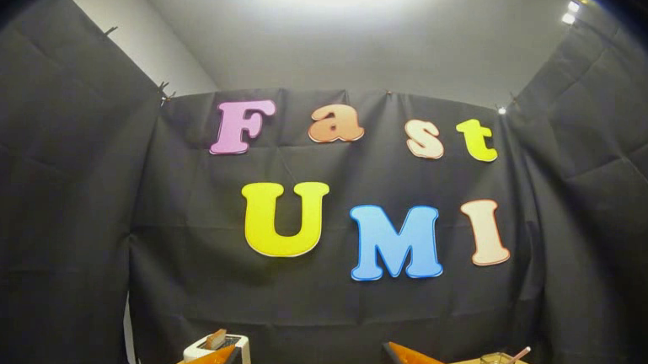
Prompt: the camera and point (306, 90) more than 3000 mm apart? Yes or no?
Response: no

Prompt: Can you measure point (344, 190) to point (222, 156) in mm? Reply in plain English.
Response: I get 496 mm.

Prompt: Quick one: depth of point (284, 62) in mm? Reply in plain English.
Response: That's 2414 mm.

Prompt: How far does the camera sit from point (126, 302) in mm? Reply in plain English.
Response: Around 711 mm.

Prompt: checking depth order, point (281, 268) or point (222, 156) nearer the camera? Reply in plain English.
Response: Point (281, 268) is nearer the lens.

